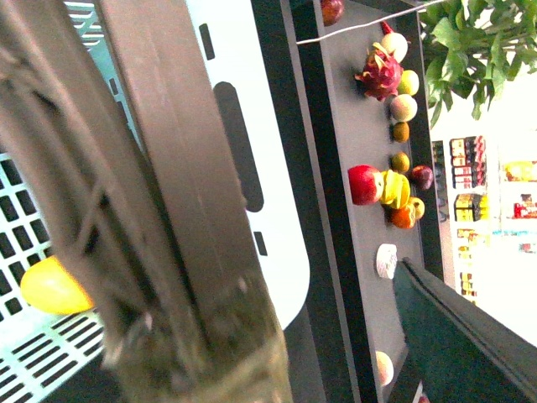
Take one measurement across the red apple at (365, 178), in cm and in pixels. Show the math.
True size ≈ 9.4 cm
Edge pixels: (363, 164), (369, 203)
Size in the image = √((369 - 363)² + (203 - 164)²) = 39 px
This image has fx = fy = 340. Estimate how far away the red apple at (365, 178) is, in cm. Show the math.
Distance from the camera = focal length · true size / size in the image = 340 · 9.4 / 39 = 81.9 cm
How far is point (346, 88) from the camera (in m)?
0.84
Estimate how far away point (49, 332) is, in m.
0.28
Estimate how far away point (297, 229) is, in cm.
28.6
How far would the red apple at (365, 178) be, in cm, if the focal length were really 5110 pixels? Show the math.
Distance from the camera = focal length · true size / size in the image = 5110 · 9.4 / 39 = 1231.6 cm
